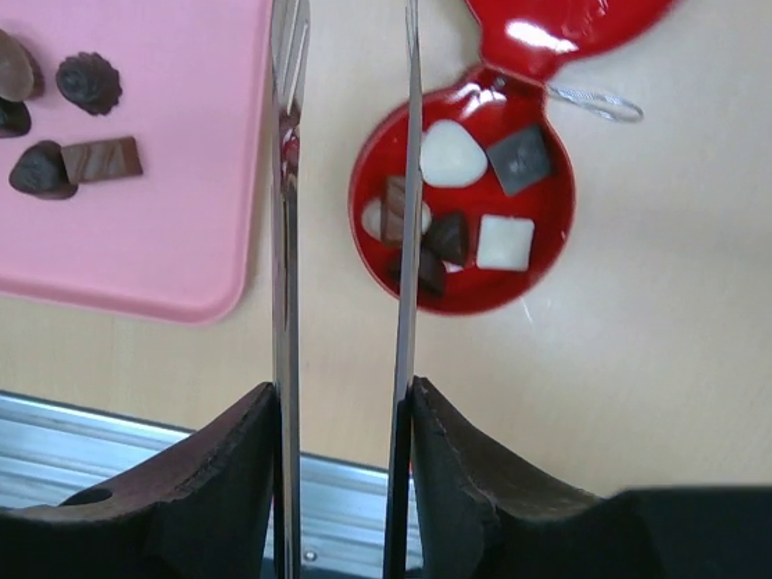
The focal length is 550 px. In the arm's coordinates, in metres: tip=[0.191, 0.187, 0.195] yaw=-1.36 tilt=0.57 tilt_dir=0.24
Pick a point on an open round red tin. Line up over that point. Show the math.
Open round red tin: at (544, 264)
Spot straight below the gripper: (362, 266)
Error right in the image: about 0.093 m
Error up in the image: about 0.008 m
Image right, in the arm's axes = (cos(yaw), sin(yaw)) = (cos(-1.36), sin(-1.36)) = (0.209, -0.978)
Image up, in the arm's axes = (-sin(yaw), cos(yaw)) = (0.978, 0.209)
Move = error right * image right + error up * image up = 0.093 * (0.209, -0.978) + 0.008 * (0.978, 0.209) = (0.027, -0.089) m
Target = tip + move = (0.191, 0.187) + (0.027, -0.089) = (0.218, 0.098) m
Length of the move = sqrt(0.027^2 + (-0.089)^2) = 0.093 m
Lined up already (within 0.02 m)? 0.093 >= 0.02, so no
